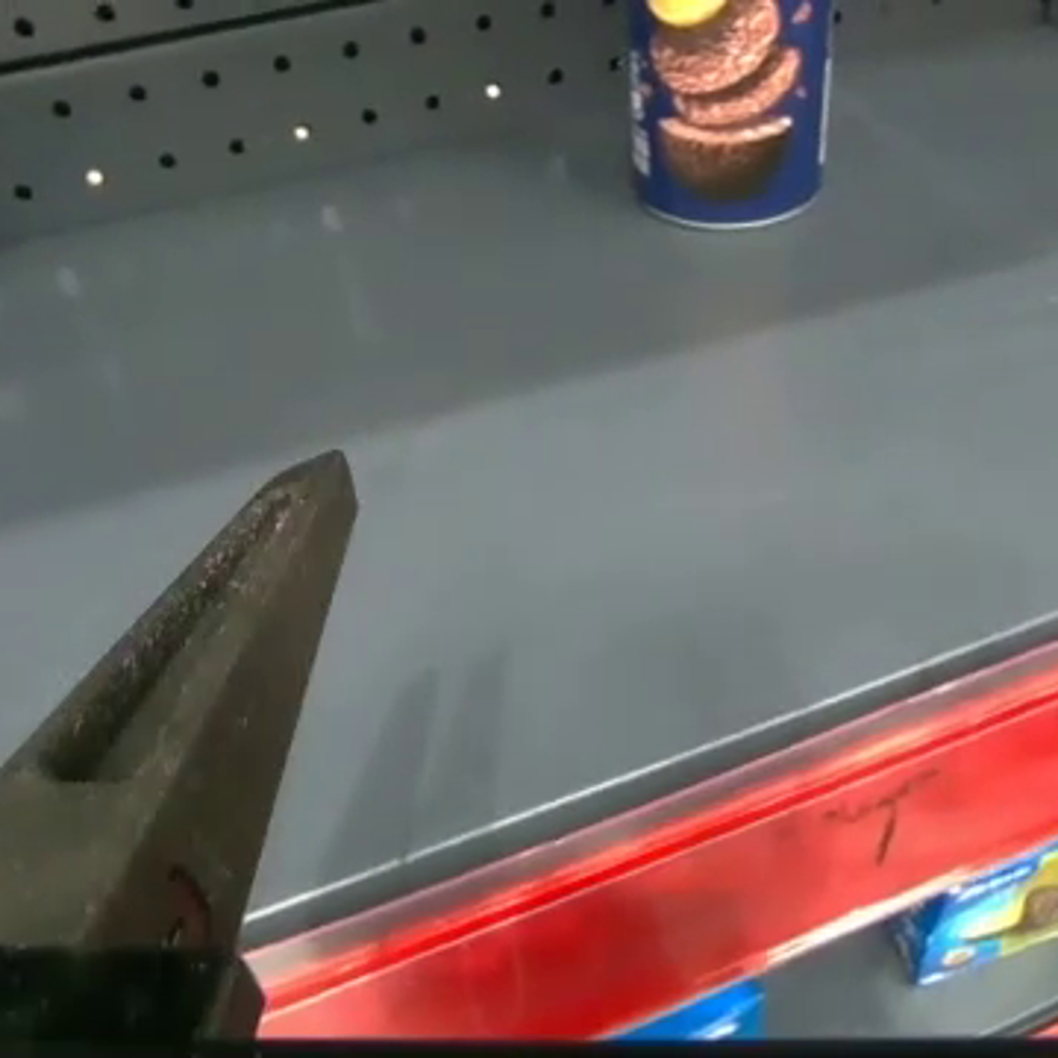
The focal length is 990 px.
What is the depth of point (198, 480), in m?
0.251
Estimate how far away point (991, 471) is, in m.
0.239
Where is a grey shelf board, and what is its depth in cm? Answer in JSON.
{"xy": [730, 451], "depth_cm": 24.9}
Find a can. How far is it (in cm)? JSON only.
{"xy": [730, 57], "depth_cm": 27.7}
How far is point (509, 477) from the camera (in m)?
0.246
